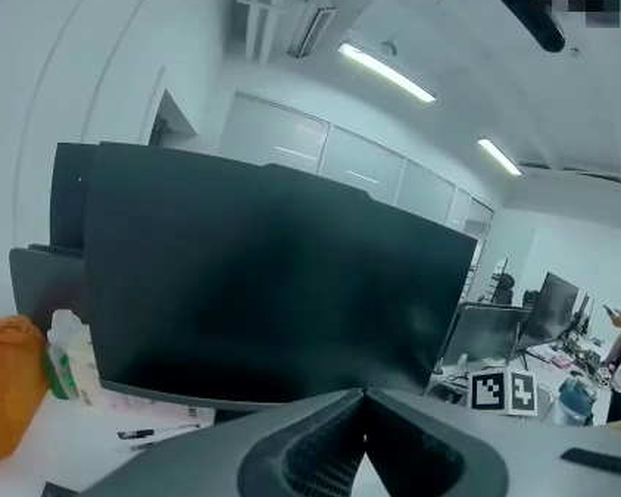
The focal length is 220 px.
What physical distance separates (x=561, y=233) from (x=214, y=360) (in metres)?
5.105

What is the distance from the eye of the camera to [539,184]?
116.53 inches

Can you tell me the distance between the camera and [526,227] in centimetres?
313.7

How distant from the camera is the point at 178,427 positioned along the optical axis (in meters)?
0.305

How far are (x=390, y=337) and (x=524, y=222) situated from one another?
5.016 metres

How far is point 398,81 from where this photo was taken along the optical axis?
6.507ft

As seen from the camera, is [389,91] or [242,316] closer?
[242,316]

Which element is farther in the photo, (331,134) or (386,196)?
(386,196)

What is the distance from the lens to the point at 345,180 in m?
2.836

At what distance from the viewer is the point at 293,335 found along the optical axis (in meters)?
0.271

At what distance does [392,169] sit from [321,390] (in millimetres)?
3185

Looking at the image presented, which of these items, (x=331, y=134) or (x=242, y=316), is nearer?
(x=242, y=316)

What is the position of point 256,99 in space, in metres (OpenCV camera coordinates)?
(-0.661, -1.701, 2.397)

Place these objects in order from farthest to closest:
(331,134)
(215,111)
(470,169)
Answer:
(470,169)
(331,134)
(215,111)

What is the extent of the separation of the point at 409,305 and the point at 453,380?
553 mm

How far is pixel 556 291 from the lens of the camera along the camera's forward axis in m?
0.611

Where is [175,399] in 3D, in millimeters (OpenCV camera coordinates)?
(-199, 199, 256)

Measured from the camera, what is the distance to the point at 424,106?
286.8 cm

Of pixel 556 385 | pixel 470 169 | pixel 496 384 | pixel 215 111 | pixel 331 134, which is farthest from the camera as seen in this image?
pixel 470 169

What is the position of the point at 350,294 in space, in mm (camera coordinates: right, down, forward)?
(50, 59, 275)

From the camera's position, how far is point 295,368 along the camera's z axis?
0.277m

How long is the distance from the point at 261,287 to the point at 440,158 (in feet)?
12.628

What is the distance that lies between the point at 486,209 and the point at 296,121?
3.835 m
